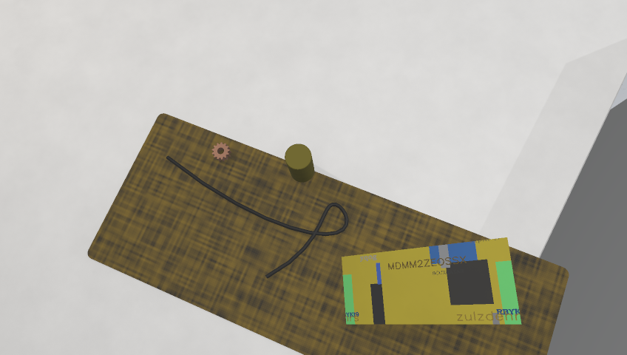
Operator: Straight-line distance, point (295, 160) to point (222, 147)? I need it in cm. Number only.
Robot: 12
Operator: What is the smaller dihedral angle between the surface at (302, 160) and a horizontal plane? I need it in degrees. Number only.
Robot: 0
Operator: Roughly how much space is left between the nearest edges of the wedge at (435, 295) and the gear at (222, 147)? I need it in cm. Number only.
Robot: 20
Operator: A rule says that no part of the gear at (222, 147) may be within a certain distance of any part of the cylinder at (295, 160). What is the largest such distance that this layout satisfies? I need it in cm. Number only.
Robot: 8
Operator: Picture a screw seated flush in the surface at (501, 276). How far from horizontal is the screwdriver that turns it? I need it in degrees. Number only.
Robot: 53
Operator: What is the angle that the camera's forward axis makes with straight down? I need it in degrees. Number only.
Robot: 15
